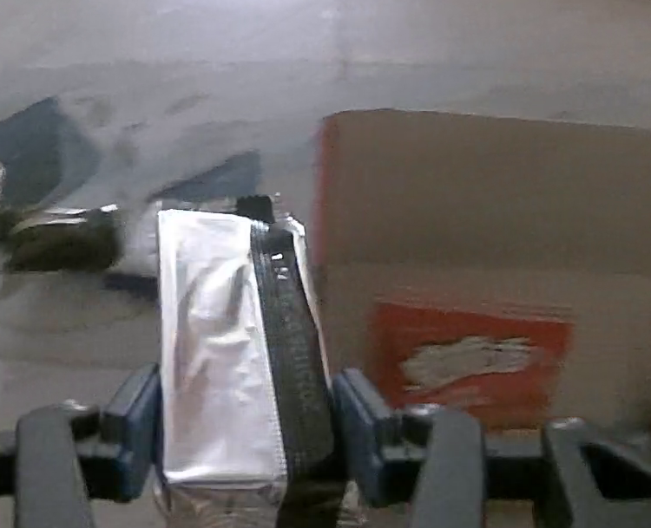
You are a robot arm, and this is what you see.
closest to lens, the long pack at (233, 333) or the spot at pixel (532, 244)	the long pack at (233, 333)
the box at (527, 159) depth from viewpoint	0.320 metres
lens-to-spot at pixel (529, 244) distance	0.364 metres
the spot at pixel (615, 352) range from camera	0.344 metres
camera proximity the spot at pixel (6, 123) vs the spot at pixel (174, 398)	the spot at pixel (174, 398)
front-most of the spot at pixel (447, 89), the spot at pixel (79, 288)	the spot at pixel (79, 288)
